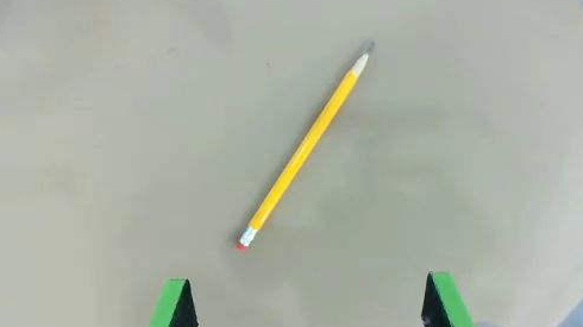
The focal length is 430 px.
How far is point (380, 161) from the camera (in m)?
0.284
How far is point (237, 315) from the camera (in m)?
0.294
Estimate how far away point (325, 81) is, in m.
0.272
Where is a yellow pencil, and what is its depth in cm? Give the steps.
Position in the image: (345, 87)
Edge pixels: (239, 249), (373, 44)
Size in pixels = sqrt((373 - 239)^2 + (249 - 44)^2) = 245 px
Physical size ≈ 16.0 cm
Depth = focal length * physical size / size in pixels = 430 * 16.0 / 245 = 28.1 cm
